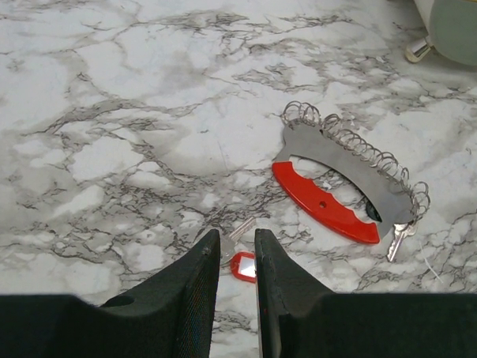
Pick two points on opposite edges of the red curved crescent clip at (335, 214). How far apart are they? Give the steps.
True span ≈ 11.2 cm
Endpoints: (272, 167), (373, 243)
Span in pixels = √((373 - 272)² + (243 - 167)²) = 126 px
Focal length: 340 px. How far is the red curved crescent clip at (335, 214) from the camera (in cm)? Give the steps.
Depth = focal length × true span / span in pixels = 340 × 11.2 / 126 = 30.2 cm
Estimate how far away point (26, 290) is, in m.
0.24
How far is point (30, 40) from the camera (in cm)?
33.5
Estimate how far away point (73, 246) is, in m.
0.26
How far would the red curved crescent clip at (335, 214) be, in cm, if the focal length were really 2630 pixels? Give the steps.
Depth = focal length × true span / span in pixels = 2630 × 11.2 / 126 = 233.8 cm
